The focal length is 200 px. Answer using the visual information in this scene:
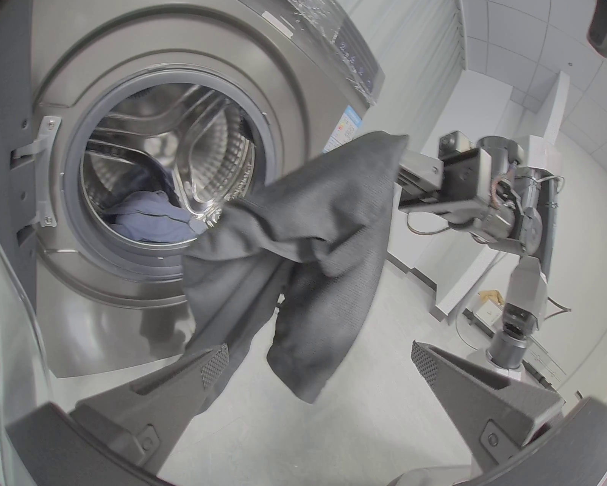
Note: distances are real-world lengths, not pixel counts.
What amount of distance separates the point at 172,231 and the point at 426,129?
100.08 inches

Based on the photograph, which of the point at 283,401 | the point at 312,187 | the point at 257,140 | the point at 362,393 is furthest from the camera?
the point at 362,393

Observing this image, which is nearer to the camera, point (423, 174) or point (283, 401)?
point (423, 174)

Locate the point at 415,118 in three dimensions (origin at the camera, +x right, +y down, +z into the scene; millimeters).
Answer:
(1077, -1222, 1545)

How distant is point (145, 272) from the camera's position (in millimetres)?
275

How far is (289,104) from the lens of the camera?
10.78 inches

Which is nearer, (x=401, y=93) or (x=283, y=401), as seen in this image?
(x=283, y=401)

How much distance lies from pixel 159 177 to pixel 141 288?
1.038 ft

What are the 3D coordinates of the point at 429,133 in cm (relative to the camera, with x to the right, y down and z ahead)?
(150.3, -133.8, 191.5)

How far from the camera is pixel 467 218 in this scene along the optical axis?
0.163 m

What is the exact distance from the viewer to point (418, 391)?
68.2 cm

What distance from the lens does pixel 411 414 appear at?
0.558 meters

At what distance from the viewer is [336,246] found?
12.0cm

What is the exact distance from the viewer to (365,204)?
10.9cm

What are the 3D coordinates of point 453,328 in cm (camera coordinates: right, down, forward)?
(144.3, 83.0, 149.6)

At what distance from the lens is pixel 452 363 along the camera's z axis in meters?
0.062

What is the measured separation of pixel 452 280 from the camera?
5.226 feet

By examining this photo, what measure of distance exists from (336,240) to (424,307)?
1.975 m

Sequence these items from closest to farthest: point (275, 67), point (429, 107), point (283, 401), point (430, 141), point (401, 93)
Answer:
point (275, 67) → point (283, 401) → point (401, 93) → point (429, 107) → point (430, 141)

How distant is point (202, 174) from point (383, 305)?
1.305 m

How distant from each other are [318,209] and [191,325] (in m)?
0.456

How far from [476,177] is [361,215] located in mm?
111

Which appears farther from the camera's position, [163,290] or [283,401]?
[283,401]
